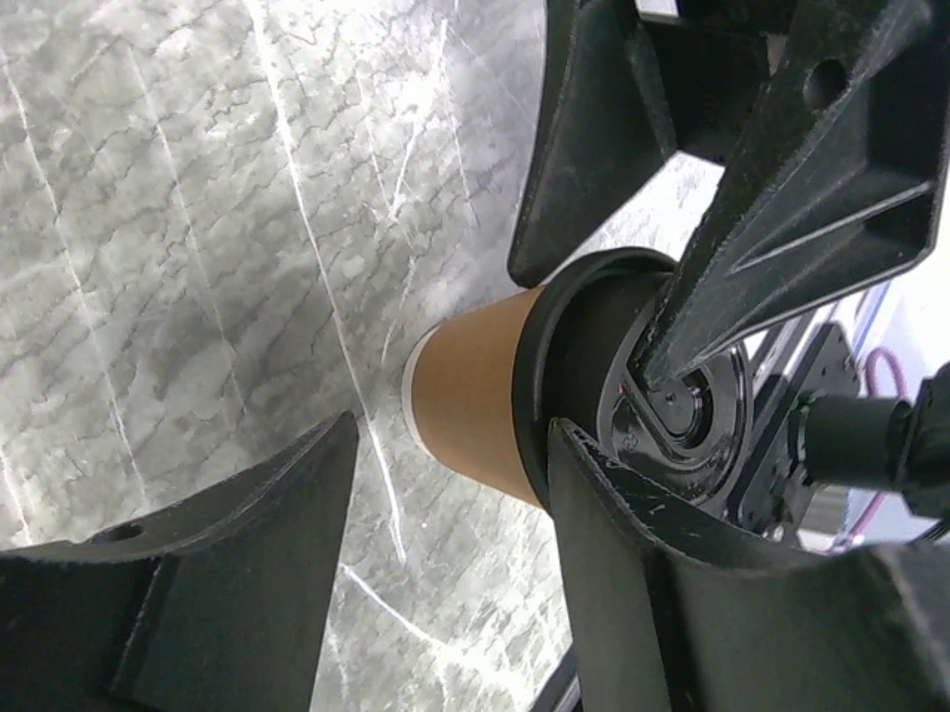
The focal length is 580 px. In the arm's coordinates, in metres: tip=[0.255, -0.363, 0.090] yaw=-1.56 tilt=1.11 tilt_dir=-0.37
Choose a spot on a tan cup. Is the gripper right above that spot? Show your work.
Tan cup: at (456, 381)
Where the gripper would land: (328, 423)
Offset right in the picture ~ 0.022 m
Offset up in the picture ~ 0.015 m
Picture right, in the arm's axes = (cos(yaw), sin(yaw)) = (cos(-1.56), sin(-1.56)) = (0.011, -1.000)
Picture up, in the arm's axes = (-sin(yaw), cos(yaw)) = (1.000, 0.011)
Move = offset right * picture right + offset up * picture up = 0.022 * (0.011, -1.000) + 0.015 * (1.000, 0.011) = (0.015, -0.022) m
Goal = tip + move = (0.255, -0.363) + (0.015, -0.022) = (0.270, -0.385) m
Length of the move = sqrt(0.015**2 + (-0.022)**2) = 0.027 m
Lined up (within 0.02 m)? 0.027 >= 0.02, so no
